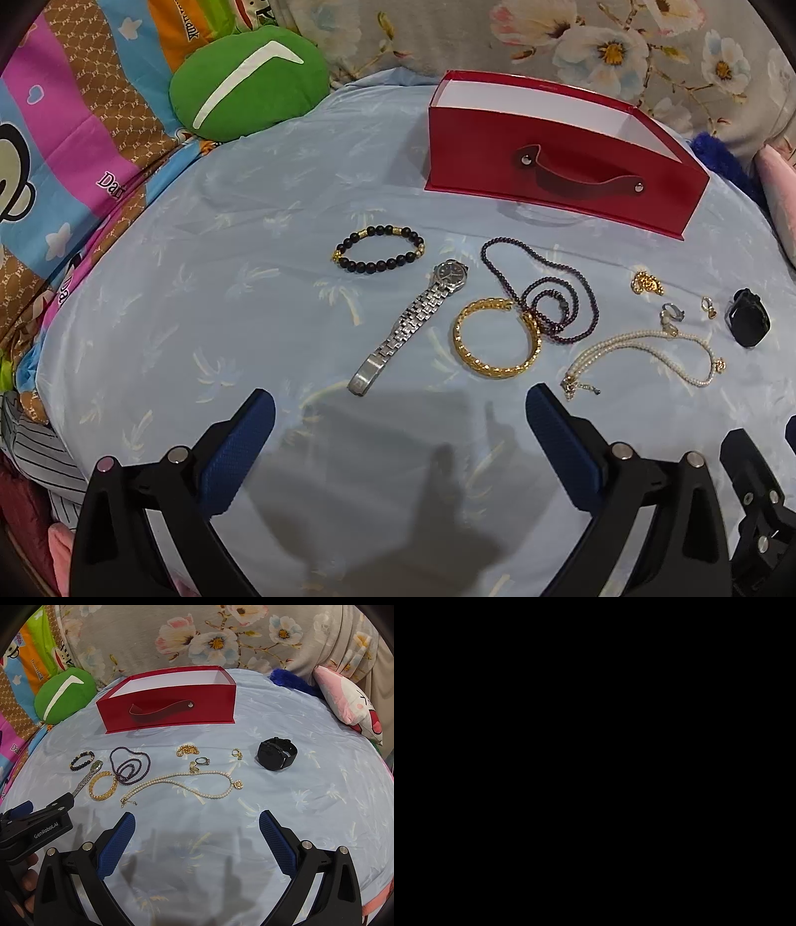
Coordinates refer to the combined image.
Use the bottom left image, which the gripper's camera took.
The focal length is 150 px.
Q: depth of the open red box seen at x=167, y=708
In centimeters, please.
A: 28.6 centimeters
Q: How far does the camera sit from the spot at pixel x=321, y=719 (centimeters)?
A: 37.1 centimeters
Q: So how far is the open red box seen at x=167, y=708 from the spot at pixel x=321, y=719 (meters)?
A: 0.494 meters
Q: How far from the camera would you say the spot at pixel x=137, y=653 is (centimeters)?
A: 49.6 centimeters
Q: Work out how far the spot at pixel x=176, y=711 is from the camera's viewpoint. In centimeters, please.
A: 30.8 centimeters
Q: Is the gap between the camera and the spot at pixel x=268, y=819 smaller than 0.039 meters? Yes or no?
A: No
